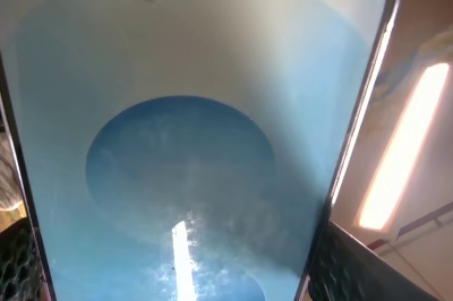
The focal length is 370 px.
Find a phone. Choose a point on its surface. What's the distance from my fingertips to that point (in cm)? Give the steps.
Where the fingertips would meet: pixel (173, 237), depth ≈ 9.5 cm
Phone: pixel (185, 56), depth ≈ 6.5 cm
Ahead = object depth - fingertip depth = 6.5 - 9.5 = -3.0 cm
Right of the fingertips ≈ 0.2 cm
Down from the fingertips ≈ -4.3 cm
Total distance = √(ahead² + right² + down²) = √((-3.0)² + 0.2² + (-4.3)²) = 5.2 cm
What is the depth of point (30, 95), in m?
0.07
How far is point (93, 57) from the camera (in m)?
0.07
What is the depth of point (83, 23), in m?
0.06
